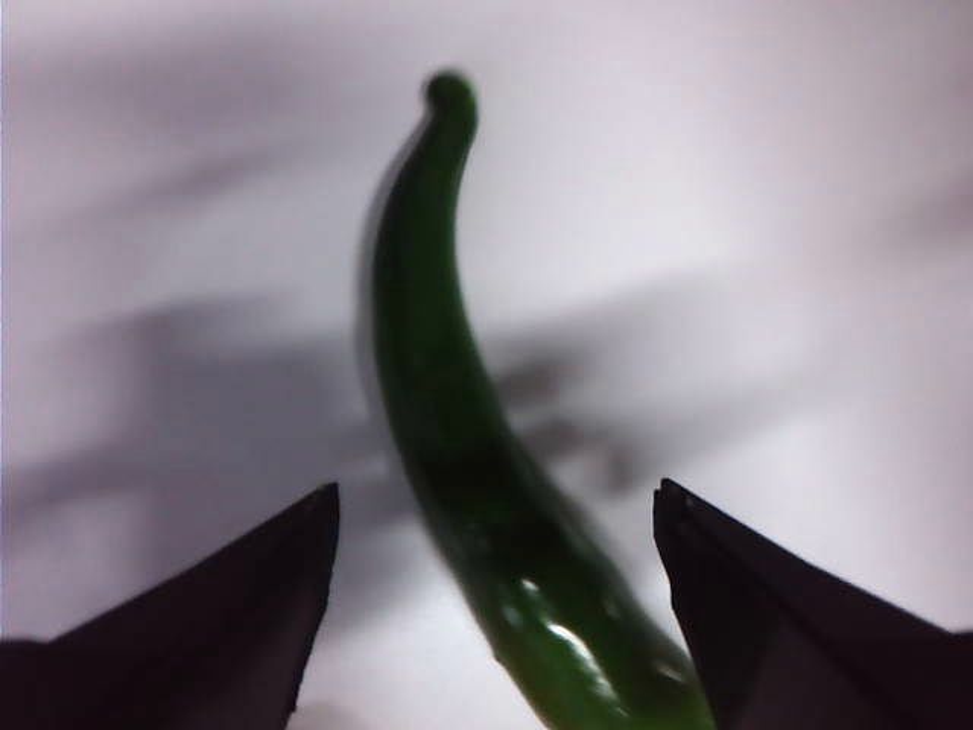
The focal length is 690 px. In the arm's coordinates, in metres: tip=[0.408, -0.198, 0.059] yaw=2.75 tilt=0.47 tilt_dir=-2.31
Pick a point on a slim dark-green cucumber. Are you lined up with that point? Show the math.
Slim dark-green cucumber: at (473, 441)
Spot straight below the gripper: (487, 499)
Offset right in the image ≈ -0.003 m
Offset up in the image ≈ 0.012 m
Image right, in the arm's axes = (cos(yaw), sin(yaw)) = (cos(2.75), sin(2.75)) = (-0.924, 0.382)
Image up, in the arm's axes = (-sin(yaw), cos(yaw)) = (-0.382, -0.924)
Move = offset right * image right + offset up * image up = -0.003 * (-0.924, 0.382) + 0.012 * (-0.382, -0.924) = (-0.002, -0.012) m
Target = tip + move = (0.408, -0.198) + (-0.002, -0.012) = (0.406, -0.210) m
Distance to move = sqrt((-0.002)^2 + (-0.012)^2) = 0.012 m
Lined up (within 0.02 m)? 0.012 < 0.02, so yes
